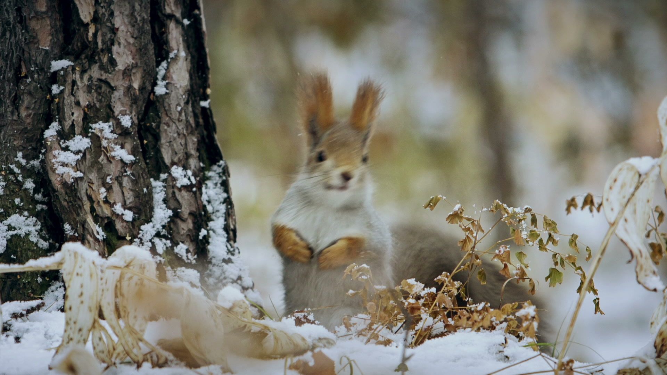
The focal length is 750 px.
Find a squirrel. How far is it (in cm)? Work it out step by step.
Location: (351, 217)
Edge pixels: (299, 85), (383, 285)
Apparent size = √((383 − 299)² + (285 − 85)²) = 217 px
Real size ≈ 18.1 cm
Distance from the camera = focal length × real size / apparent size = 750 × 18.1 / 217 = 62.6 cm
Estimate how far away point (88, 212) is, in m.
0.56
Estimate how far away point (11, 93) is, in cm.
55.8
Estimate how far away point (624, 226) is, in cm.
42.8
